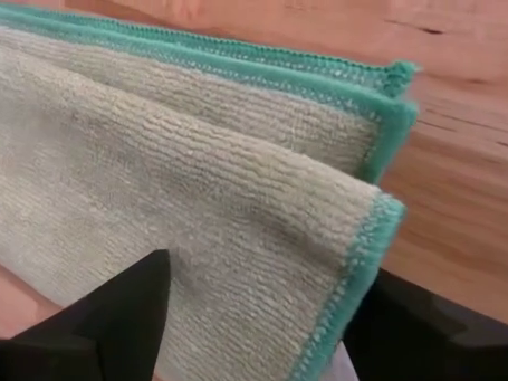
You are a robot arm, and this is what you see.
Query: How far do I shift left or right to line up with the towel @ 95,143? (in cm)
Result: left by 5
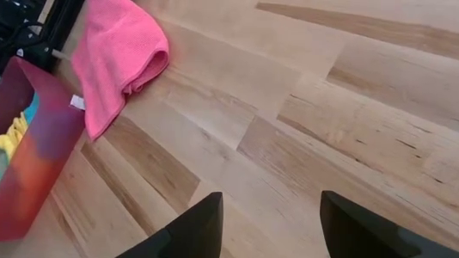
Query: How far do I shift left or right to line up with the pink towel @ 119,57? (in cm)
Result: left by 18
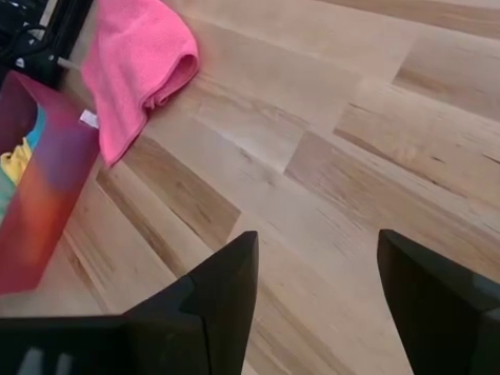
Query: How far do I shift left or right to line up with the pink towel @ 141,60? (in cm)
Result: left by 17
